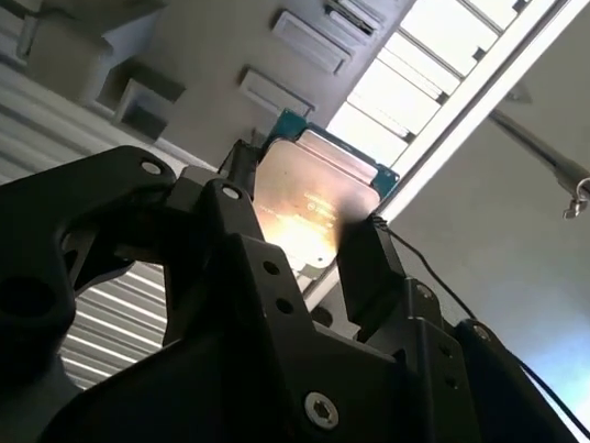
pixel column 285, row 372 further than 80 mm from cam
Answer: No
How far into the scene is pixel column 566, row 263, counting from the camera?
Answer: 1505 mm
Calculate the distance from pixel column 285, row 372 to pixel column 429, row 23.
Answer: 313 mm
